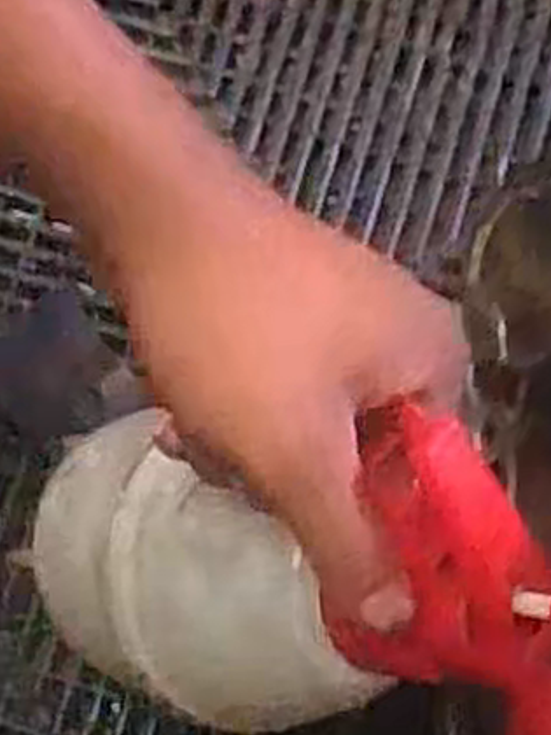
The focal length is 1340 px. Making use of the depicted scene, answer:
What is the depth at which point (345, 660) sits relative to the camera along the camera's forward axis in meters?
0.389

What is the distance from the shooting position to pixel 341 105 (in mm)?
676

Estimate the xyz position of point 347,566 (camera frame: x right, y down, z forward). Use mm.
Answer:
(18, 50, 341)

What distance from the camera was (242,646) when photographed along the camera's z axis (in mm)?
398

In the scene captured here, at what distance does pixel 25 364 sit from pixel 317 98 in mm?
197

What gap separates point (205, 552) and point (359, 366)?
9.7cm

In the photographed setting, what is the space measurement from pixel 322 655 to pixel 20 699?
0.206 meters

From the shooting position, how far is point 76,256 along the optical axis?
0.624 meters

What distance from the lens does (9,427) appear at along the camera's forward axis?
0.585 metres

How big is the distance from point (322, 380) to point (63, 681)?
279 mm

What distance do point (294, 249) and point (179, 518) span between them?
11.2cm

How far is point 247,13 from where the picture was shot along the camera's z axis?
2.233ft

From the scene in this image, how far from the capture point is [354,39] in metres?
0.684

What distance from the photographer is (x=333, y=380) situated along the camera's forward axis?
326mm

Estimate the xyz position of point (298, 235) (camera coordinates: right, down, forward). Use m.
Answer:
(0.005, -0.031, 0.334)

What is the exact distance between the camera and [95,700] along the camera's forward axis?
0.549 meters

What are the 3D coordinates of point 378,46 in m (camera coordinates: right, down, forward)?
(0.048, -0.153, 0.685)
